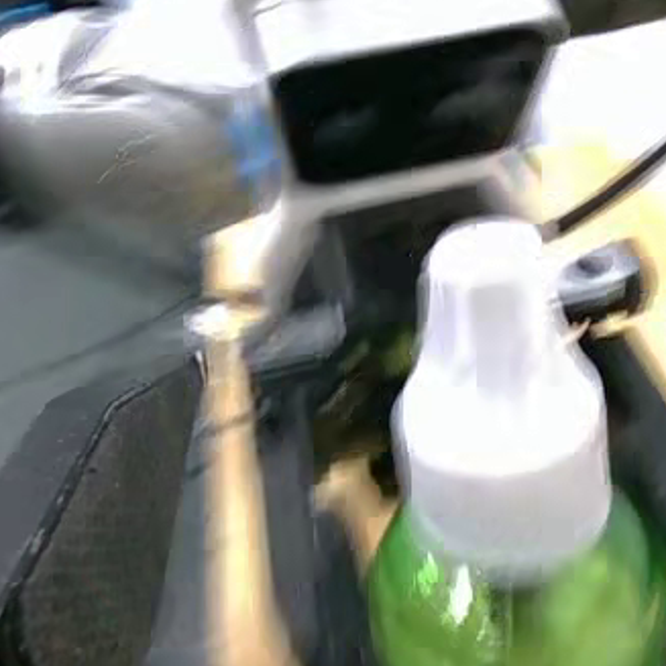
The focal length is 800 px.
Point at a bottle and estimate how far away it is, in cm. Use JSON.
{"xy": [518, 579], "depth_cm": 10.5}
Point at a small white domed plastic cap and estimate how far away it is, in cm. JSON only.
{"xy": [500, 416], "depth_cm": 9.4}
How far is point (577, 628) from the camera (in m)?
0.108
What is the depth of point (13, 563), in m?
0.059
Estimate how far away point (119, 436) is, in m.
0.077
